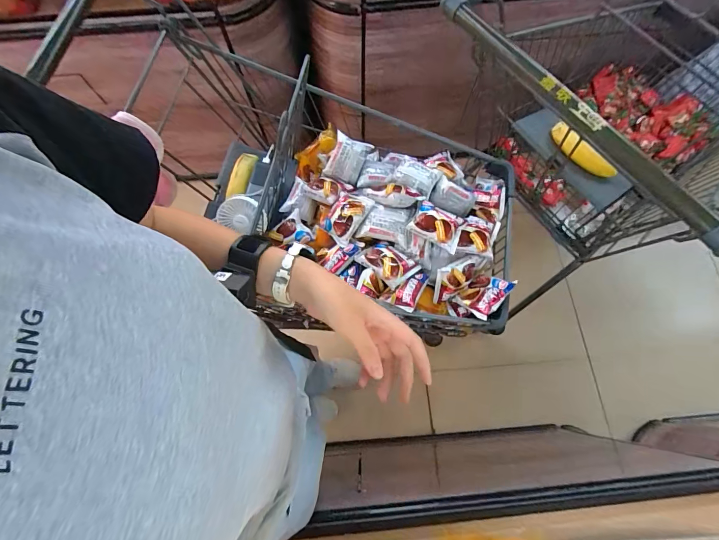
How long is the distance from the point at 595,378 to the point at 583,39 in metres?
1.101

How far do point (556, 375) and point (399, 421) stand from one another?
0.584 m

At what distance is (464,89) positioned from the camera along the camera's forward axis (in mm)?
1199

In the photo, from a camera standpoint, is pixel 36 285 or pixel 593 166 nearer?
pixel 36 285

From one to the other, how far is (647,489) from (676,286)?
43.62 inches

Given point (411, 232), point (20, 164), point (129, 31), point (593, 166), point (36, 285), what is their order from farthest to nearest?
point (129, 31) → point (593, 166) → point (411, 232) → point (20, 164) → point (36, 285)

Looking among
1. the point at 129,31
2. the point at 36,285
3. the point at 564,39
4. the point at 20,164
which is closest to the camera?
the point at 36,285

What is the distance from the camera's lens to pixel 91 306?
0.618 feet

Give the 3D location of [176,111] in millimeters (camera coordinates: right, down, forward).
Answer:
(-593, -514, 1151)

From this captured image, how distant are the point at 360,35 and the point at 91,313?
3.422 ft

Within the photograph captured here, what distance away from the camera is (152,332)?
0.211 meters

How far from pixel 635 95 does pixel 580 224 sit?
0.494 meters

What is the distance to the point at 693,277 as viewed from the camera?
1302 mm

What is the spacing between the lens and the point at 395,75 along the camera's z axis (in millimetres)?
1155

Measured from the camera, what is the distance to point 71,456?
0.158 metres

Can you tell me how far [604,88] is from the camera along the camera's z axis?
1058 mm

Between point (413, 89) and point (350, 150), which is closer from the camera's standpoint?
point (350, 150)

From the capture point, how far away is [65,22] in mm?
878

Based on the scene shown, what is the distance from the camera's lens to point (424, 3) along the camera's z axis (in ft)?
2.961

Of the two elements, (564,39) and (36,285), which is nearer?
(36,285)

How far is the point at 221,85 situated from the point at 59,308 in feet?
2.408

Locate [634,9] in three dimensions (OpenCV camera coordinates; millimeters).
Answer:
(746, -706, 965)

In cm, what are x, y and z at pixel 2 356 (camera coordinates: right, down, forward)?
(-15.1, 3.7, 15.0)
